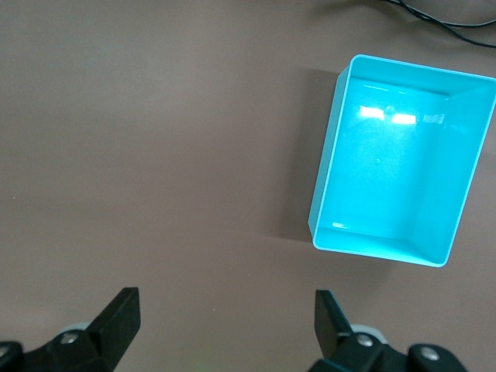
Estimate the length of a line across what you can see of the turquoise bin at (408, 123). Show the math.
True size ≈ 31.9 cm
Opposite edges: (381, 257), (421, 65)
Size in pixels = √((421 - 381)² + (257 - 65)²) = 196 px
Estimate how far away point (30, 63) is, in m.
0.56
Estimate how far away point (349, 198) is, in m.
0.60
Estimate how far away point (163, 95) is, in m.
0.57
